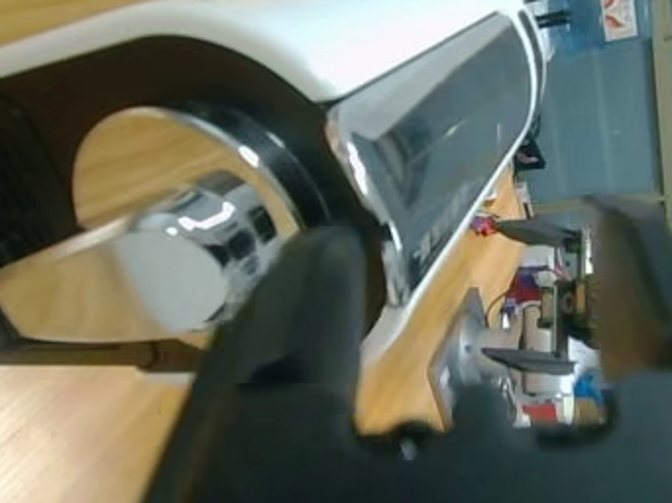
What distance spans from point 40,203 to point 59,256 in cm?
4.9

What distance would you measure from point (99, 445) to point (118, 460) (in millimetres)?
15

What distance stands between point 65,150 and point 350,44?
0.077 metres

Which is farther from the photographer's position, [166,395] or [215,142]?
[166,395]

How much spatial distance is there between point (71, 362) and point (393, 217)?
14.0 centimetres

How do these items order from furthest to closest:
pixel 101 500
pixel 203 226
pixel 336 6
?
1. pixel 101 500
2. pixel 336 6
3. pixel 203 226

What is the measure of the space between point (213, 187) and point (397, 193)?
0.039 m

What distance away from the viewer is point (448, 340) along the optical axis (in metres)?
0.704

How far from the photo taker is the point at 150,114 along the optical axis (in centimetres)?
13.8

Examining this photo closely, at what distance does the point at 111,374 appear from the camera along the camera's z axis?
325mm

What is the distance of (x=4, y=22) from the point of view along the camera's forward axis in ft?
0.959

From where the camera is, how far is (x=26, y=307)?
5.62 inches

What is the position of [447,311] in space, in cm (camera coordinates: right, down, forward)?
(13.7, 7.5, 71.7)

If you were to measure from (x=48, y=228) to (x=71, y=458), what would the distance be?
0.168m

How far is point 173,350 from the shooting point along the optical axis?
0.578 feet

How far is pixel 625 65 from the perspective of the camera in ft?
7.817

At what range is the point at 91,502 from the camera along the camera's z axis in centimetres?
30.9

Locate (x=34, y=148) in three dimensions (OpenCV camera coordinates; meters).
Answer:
(-0.075, -0.026, 0.167)

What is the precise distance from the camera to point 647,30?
2.287 metres

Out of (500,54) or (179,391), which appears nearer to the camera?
(500,54)

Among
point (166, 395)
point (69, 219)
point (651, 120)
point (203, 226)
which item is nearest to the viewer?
point (203, 226)

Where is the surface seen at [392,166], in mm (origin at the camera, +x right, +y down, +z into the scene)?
(13, -19, 133)

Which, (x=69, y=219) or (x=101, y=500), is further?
(x=101, y=500)
